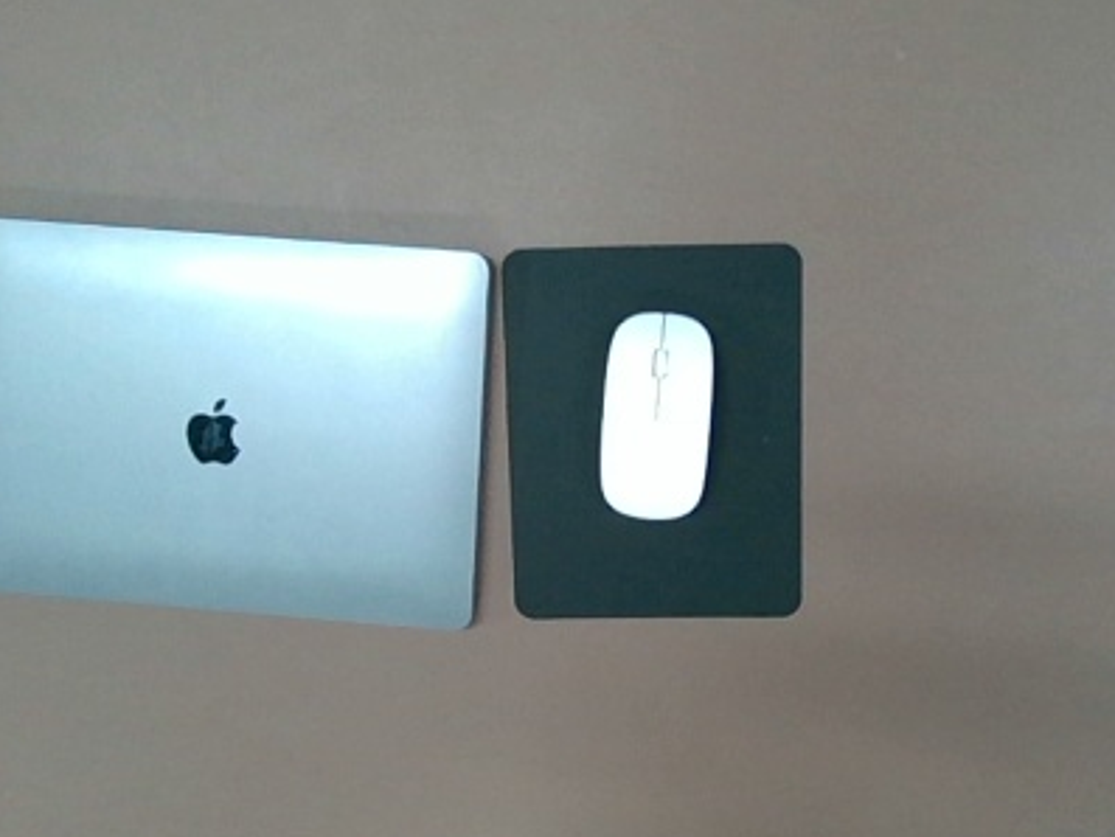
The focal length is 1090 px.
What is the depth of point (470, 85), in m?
0.583
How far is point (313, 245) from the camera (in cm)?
59.0
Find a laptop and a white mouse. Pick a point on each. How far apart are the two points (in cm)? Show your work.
Laptop: pixel (203, 419), depth ≈ 60.6 cm
White mouse: pixel (658, 366), depth ≈ 58.9 cm
Gap across the image ≈ 25.5 cm
Depth gap = 60.6 - 58.9 = 1.7 cm
Distance = √(gap across the image² + depth gap²) = √(25.5² + 1.7²) = 25.6 cm
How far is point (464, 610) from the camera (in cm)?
62.2
